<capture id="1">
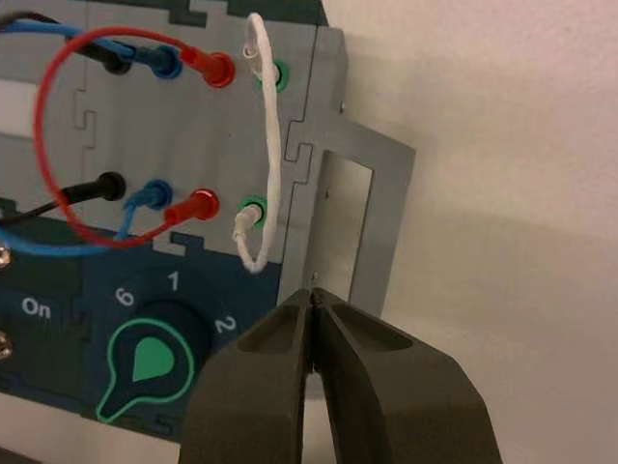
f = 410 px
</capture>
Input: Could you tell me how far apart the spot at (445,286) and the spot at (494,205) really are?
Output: approximately 4.3 centimetres
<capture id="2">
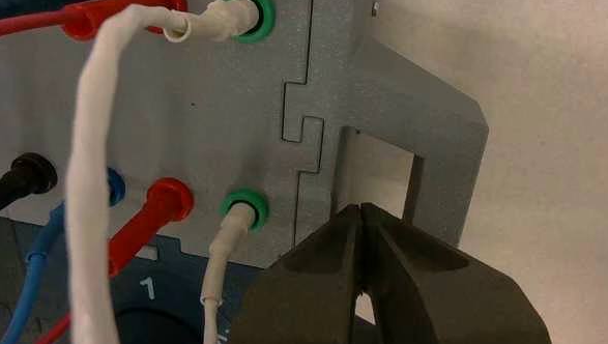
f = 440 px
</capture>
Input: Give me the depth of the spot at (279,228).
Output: approximately 13.1 centimetres
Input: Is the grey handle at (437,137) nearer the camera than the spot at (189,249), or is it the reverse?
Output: the grey handle at (437,137)
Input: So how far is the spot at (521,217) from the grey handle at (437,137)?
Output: approximately 5.1 centimetres
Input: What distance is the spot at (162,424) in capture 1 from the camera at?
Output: approximately 20.9 centimetres
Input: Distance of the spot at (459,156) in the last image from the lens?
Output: approximately 10.8 centimetres
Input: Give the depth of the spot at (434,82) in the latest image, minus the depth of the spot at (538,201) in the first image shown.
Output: -7.4 centimetres
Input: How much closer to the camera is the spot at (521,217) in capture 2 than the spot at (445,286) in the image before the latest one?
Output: 6.0 centimetres
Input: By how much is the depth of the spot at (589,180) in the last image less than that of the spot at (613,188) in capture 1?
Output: 5.4 centimetres
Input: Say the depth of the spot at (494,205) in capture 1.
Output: approximately 18.6 centimetres
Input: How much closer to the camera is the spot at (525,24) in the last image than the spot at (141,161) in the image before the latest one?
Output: 7.1 centimetres
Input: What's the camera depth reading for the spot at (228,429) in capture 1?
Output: approximately 6.8 centimetres
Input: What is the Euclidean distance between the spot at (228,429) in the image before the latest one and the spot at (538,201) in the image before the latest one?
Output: approximately 16.8 centimetres
